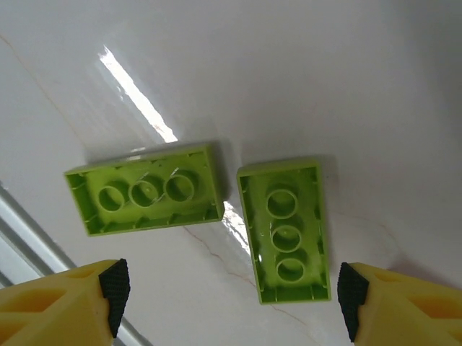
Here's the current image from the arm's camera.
### Is the lime green lego at (x=281, y=192) left or right of the robot hand?
right

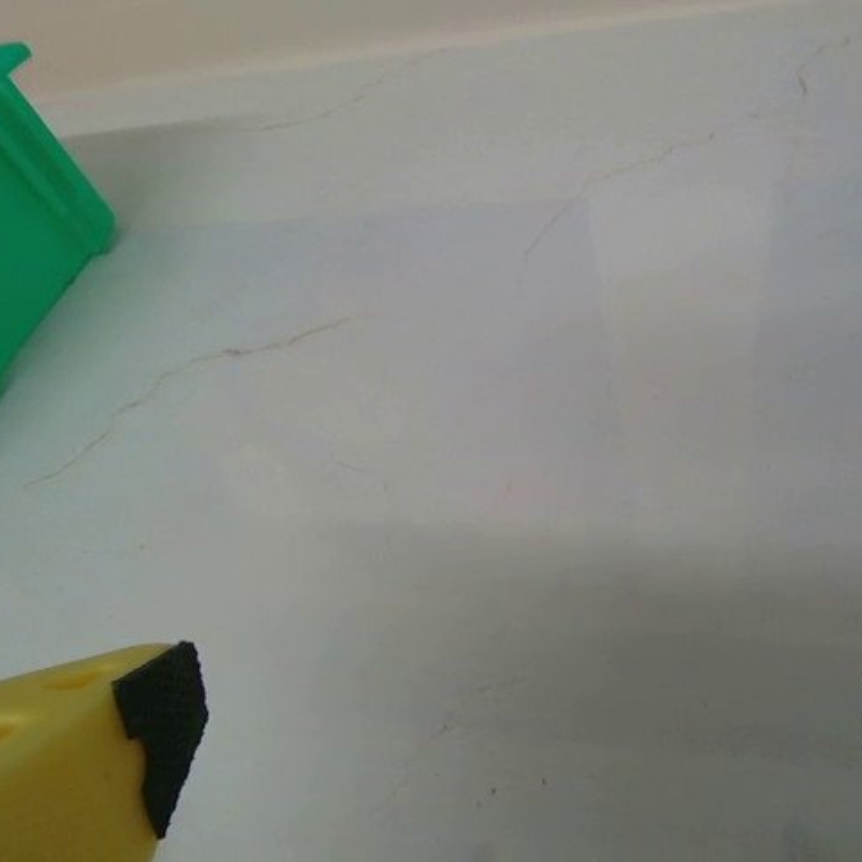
### Is the green container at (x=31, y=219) left or right of the robot hand?
left

